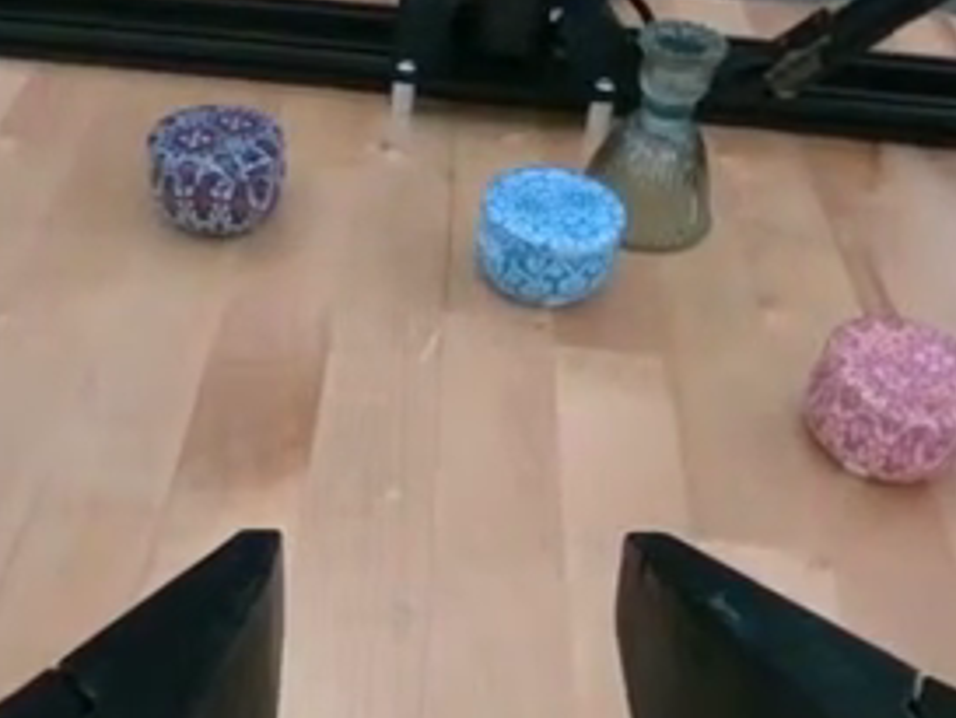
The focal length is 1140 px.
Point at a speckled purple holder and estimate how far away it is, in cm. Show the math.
Position in the image: (218, 141)
Edges: (152, 171), (285, 171)
Size in the image = 285 - 152 = 133 px
Actual size ≈ 6.0 cm
Depth = focal length · actual size / size in the image = 1140 · 6.0 / 133 = 51.4 cm
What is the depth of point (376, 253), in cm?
53.0
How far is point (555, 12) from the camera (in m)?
0.622
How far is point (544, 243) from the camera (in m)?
0.483
